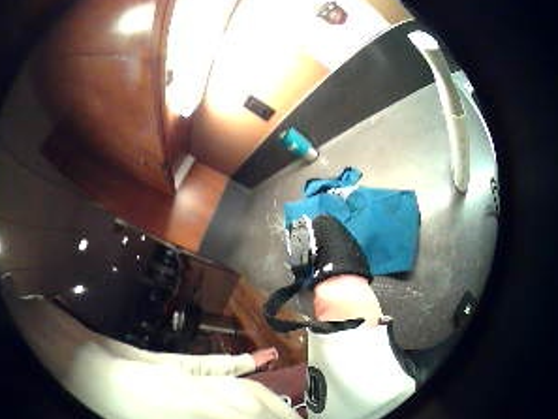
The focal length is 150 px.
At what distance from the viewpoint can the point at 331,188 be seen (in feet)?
1.53

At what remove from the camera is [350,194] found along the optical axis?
0.39 m

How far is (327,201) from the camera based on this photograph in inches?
16.97

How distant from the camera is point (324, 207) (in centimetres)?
42.8

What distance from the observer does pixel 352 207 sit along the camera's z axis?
14.84 inches

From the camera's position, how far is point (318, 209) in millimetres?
416

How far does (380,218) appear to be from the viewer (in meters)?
0.29
